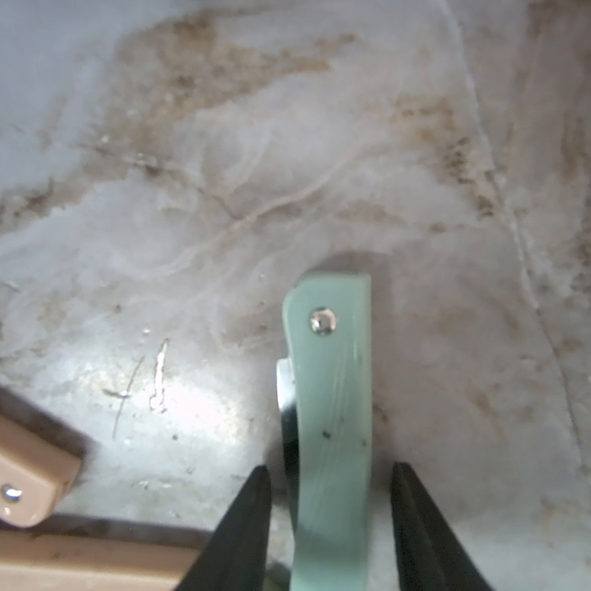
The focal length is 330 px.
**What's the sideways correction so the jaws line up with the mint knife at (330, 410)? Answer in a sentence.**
Relative to the jaws, the side-to-side position of the mint knife at (330, 410) is 1 mm to the left.

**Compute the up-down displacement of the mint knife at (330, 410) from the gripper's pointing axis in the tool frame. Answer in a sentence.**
Relative to where the jaws point in the wrist view, the mint knife at (330, 410) is 27 mm up.

